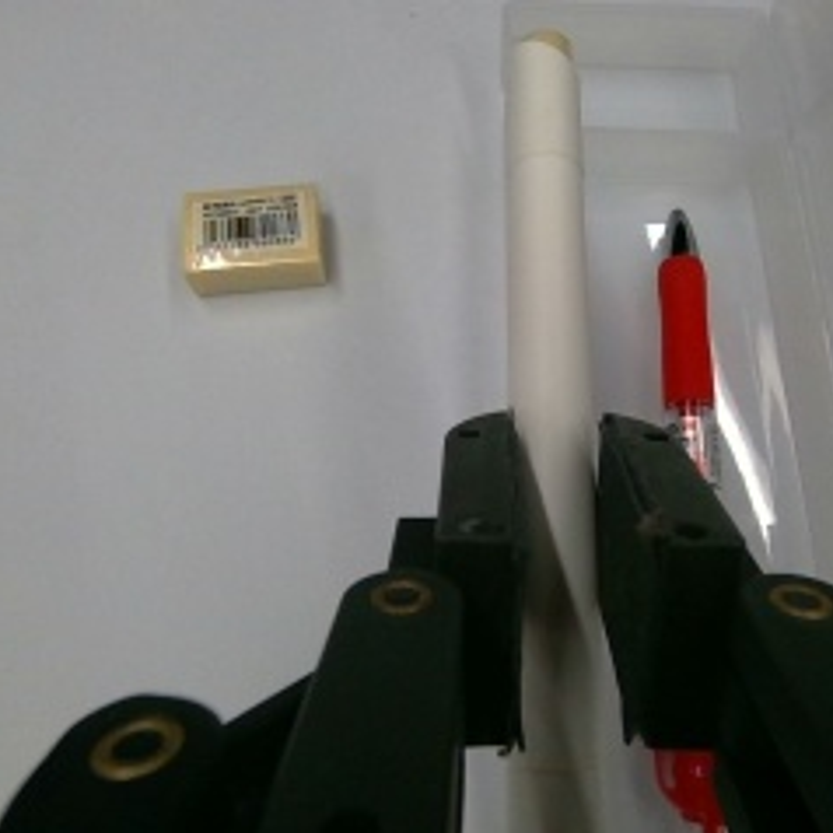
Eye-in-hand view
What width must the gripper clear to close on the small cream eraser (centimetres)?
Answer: 3.3 cm.
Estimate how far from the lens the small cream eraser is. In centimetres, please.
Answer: 18.0 cm.
